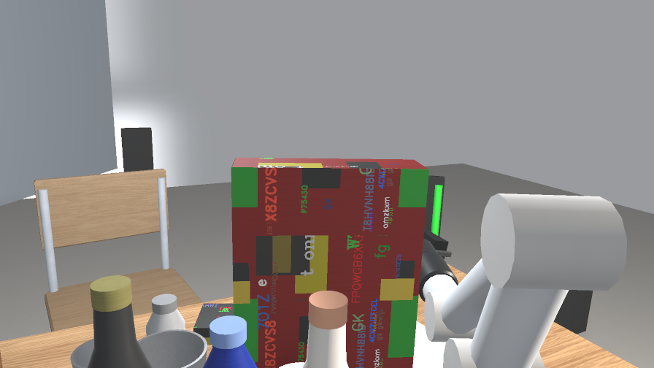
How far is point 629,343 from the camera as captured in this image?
2.281m

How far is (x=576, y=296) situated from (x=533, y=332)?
7.278 ft

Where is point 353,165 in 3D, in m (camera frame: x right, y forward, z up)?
(0.027, 0.478, 0.019)

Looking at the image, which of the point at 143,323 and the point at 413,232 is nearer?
the point at 413,232

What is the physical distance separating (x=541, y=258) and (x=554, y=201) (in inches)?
1.64

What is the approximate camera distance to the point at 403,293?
501mm

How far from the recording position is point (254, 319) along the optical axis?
1.609 feet

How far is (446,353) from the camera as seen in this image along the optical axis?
17.60 inches

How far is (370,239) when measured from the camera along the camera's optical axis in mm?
483

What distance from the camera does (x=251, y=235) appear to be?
469 mm

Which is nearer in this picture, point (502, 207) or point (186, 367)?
point (502, 207)

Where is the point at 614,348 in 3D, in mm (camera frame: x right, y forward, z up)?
(1349, 2234, -771)

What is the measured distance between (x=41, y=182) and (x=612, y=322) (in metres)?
2.677

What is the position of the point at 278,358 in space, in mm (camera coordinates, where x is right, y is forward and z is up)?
(-51, 504, -185)

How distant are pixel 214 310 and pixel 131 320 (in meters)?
0.372

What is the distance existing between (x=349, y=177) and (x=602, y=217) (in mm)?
224

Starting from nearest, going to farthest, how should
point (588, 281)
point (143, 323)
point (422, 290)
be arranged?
point (588, 281), point (422, 290), point (143, 323)

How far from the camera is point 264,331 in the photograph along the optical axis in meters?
0.495

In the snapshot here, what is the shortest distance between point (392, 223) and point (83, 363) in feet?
1.315

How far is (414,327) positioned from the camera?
512 millimetres

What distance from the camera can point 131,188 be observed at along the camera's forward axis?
1.715 m

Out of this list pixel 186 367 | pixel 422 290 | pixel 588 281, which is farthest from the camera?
pixel 422 290

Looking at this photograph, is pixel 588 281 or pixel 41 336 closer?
pixel 588 281
